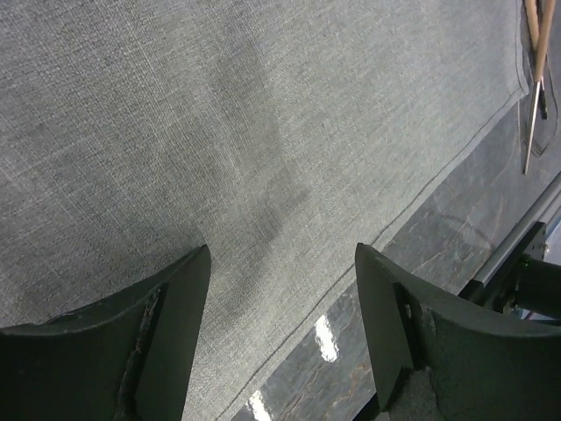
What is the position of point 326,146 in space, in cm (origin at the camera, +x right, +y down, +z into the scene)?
(2.3, -3.6, 19.1)

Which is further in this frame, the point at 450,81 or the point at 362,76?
the point at 450,81

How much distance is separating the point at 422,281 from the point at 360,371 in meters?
0.178

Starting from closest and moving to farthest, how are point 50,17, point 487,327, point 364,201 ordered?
point 487,327 < point 50,17 < point 364,201

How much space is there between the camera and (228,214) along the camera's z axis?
0.158 metres

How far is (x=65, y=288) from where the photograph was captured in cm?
12.1

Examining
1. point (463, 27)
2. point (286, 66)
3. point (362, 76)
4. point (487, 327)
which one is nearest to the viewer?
point (487, 327)

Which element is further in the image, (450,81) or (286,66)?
(450,81)

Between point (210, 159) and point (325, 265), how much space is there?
0.321 ft

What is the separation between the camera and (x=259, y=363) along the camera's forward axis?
0.186 m

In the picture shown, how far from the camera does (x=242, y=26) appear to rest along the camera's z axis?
5.79 inches

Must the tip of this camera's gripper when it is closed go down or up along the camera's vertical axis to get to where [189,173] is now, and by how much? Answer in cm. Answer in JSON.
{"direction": "up", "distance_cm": 3.5}

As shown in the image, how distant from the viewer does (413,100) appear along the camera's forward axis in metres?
0.236

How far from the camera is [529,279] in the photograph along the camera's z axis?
396 millimetres

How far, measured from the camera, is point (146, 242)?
137 millimetres

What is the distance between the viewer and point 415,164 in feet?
0.823

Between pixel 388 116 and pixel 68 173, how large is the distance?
182 mm

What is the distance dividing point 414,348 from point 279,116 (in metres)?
0.121

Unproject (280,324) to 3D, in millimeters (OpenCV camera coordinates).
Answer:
(-3, 63, 192)

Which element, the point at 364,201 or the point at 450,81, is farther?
the point at 450,81

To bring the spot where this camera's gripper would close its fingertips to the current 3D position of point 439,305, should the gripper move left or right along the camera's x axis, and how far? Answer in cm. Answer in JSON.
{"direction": "right", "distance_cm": 3.9}

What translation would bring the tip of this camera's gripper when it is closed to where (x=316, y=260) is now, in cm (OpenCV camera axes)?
(2.0, 1.0, 5.2)

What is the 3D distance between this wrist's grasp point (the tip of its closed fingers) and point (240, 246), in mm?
26

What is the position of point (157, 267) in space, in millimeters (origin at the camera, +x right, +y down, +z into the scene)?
(-53, 23, 141)

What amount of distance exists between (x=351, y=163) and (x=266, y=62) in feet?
0.262

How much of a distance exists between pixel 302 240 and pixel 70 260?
0.111m

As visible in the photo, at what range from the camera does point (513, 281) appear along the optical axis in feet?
1.318
